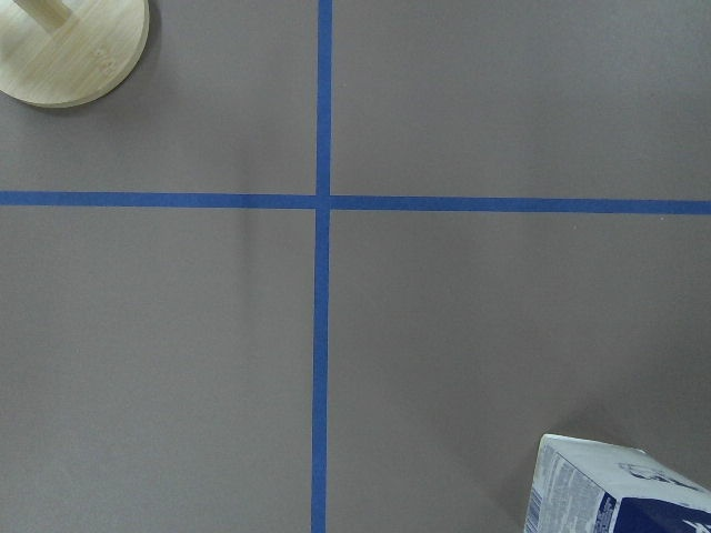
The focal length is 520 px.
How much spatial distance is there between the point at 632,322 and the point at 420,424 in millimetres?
168

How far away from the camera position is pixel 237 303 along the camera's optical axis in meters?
0.37

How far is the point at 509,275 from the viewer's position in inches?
14.55

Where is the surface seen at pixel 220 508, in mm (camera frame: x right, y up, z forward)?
(-95, -167, 361)

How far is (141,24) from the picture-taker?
36.4 cm

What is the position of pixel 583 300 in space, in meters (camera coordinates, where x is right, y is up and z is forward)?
(0.163, -0.022, 0.369)

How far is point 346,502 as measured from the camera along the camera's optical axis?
0.36 meters

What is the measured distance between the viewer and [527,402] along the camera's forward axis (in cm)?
36.6

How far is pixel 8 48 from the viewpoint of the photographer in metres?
0.37

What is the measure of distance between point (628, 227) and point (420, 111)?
0.17 metres

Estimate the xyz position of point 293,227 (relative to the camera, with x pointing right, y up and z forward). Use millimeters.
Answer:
(-44, 30, 370)

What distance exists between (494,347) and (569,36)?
0.765 ft

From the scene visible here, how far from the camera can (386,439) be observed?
14.34 inches

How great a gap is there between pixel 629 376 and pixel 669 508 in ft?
0.43

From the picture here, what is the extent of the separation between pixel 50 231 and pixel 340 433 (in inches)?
9.91

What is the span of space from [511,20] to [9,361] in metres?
0.44

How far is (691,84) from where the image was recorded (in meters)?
0.38

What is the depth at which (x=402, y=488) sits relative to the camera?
0.36 meters
